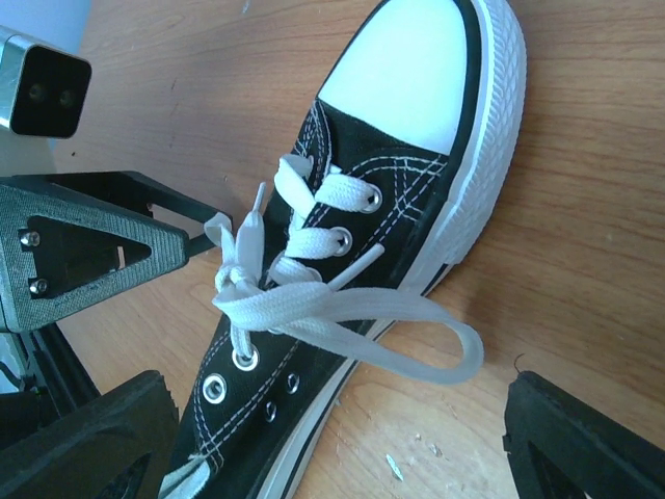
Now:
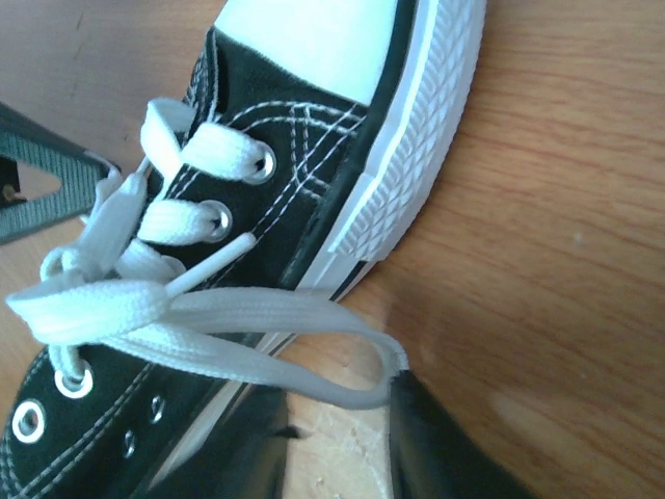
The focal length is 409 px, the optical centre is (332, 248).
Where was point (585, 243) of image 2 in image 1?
[615, 241]
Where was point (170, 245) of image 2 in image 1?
[313, 259]
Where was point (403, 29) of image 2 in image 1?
[470, 101]
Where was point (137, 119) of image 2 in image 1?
[235, 162]
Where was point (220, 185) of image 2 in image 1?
[344, 216]
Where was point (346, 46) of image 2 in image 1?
[430, 116]
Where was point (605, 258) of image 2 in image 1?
[631, 251]
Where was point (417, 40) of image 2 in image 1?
[480, 107]
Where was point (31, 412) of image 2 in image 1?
[214, 382]
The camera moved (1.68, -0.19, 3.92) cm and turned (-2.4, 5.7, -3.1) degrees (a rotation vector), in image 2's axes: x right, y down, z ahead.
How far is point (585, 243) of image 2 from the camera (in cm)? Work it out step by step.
In image 1: (615, 241)
Lens distortion: small
Corrected for the turn = (615, 241) rotated by (2.4, -5.7, 3.1) degrees = (559, 238)
Parallax in x = 559 - 585 = -26 px
Pixels from centre = 559 - 332 = 227 px
Depth = (focal length · move right - pixels from centre · move ahead) / parallax = (409 · 1.68 - 227 · 3.92) / (-26) = (687.12 - 889.84) / (-26) = -202.72 / (-26) = 7.8 cm
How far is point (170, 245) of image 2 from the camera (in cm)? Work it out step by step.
In image 1: (313, 259)
Lens distortion: small
Corrected for the turn = (313, 259) rotated by (2.4, -5.7, 3.1) degrees = (272, 240)
Parallax in x = 272 - 170 = 102 px
Pixels from centre = 272 - 332 = -60 px
Depth = (focal length · move right - pixels from centre · move ahead) / parallax = (409 · 1.68 - (-60) · 3.92) / 102 = (687.12 - (-235.2)) / 102 = 922.32 / 102 = 9.0 cm
